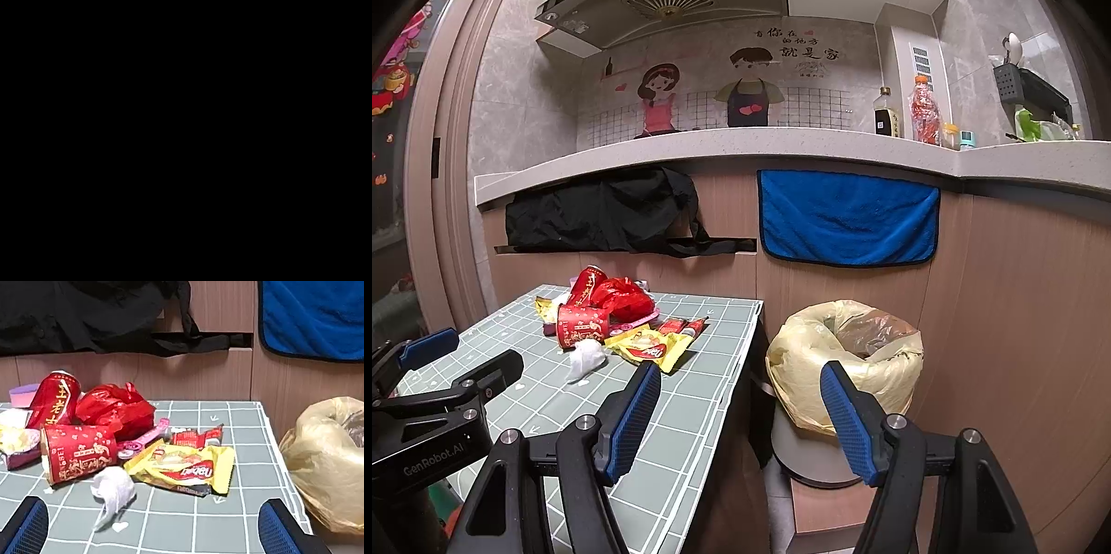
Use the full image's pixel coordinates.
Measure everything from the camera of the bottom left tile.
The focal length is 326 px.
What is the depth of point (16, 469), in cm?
40.0
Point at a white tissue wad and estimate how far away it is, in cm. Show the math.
Location: (114, 486)
Opposite edges: (111, 466), (115, 517)
Size in the image = sqrt((115 - 111)**2 + (517 - 466)**2) = 51 px
Actual size ~ 5.1 cm
Distance = focal length * actual size / size in the image = 326 * 5.1 / 51 = 32.6 cm
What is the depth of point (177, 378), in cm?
57.7
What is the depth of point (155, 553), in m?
0.270
